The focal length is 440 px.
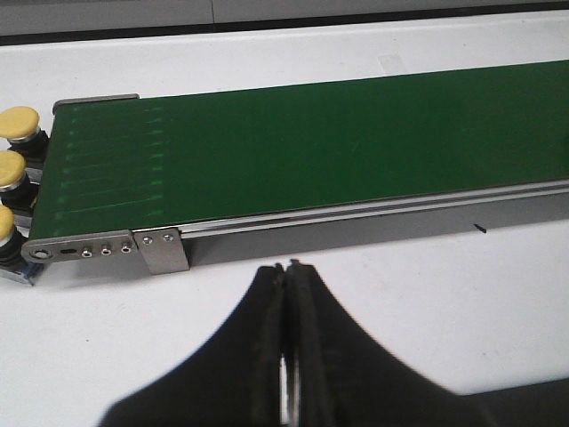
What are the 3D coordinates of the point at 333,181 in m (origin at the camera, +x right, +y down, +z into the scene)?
(0.041, -0.012, 0.368)

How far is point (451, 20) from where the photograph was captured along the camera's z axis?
0.638 m

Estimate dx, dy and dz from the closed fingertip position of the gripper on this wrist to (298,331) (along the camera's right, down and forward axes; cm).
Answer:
(0.3, -0.6, -2.8)

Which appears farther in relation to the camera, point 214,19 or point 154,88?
point 214,19

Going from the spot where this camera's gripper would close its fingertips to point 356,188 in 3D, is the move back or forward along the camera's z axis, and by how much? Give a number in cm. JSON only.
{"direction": "forward", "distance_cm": 24.8}

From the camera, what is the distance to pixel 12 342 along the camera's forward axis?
1.158 feet

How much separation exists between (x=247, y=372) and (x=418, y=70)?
56.9 cm

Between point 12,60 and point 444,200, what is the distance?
1.774 feet

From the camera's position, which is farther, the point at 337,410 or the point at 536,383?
the point at 536,383

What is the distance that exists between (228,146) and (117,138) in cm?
9.9

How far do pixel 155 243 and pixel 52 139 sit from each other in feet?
0.465

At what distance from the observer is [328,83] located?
444mm

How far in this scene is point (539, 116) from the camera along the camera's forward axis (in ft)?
1.385

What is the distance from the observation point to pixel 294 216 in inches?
13.84

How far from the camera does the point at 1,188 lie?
359 mm

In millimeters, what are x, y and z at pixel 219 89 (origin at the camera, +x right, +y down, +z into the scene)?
(-82, -130, 540)

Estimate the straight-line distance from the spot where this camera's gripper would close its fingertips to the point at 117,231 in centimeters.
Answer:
25.2

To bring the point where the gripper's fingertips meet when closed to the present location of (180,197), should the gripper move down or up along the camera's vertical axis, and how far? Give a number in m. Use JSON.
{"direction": "up", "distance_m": 0.032}

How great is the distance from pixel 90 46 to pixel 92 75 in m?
0.058

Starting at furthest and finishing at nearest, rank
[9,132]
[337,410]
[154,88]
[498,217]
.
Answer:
[154,88]
[498,217]
[9,132]
[337,410]

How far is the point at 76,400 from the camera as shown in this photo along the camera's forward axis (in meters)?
0.330

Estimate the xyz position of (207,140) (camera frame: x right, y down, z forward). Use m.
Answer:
(-0.070, -0.050, 0.395)

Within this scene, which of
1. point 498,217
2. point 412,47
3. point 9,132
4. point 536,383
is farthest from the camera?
point 412,47

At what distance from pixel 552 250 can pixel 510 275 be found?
54 mm

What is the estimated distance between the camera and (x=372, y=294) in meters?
0.386

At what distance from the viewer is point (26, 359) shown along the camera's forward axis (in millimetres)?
346

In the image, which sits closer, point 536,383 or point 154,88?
point 536,383
